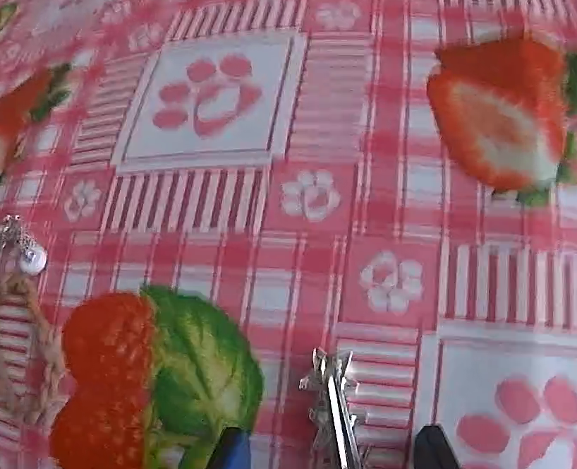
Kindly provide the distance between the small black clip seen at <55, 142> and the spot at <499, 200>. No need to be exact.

I don't see any small black clip in this image.

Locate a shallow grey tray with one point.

No shallow grey tray in view, so I can't say.

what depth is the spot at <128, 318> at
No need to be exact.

about 6 inches

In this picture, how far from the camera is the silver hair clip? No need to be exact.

about 4 inches

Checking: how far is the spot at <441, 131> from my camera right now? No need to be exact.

about 6 inches

